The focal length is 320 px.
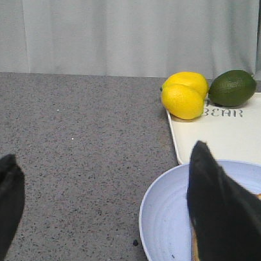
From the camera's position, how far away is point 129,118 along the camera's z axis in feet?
1.823

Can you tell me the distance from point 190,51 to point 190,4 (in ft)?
0.332

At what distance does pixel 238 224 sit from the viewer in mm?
84

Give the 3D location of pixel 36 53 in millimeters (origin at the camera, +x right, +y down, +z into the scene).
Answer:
(-209, -172, 685)

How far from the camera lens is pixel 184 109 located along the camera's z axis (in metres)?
0.526

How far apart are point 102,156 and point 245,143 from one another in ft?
0.739

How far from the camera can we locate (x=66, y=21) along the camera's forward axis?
2.136 feet

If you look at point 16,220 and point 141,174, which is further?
point 141,174

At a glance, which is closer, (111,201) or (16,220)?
(16,220)

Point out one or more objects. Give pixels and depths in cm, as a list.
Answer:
- plate (164, 207): 36.9 cm

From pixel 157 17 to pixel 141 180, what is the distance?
386 millimetres

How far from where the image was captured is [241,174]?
1.345 ft

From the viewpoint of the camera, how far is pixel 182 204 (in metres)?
0.381

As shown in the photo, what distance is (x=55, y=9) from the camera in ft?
2.092

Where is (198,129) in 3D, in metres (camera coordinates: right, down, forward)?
(0.112, -0.002, 0.534)

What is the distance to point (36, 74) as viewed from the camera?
71.0 cm

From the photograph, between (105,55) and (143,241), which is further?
(105,55)
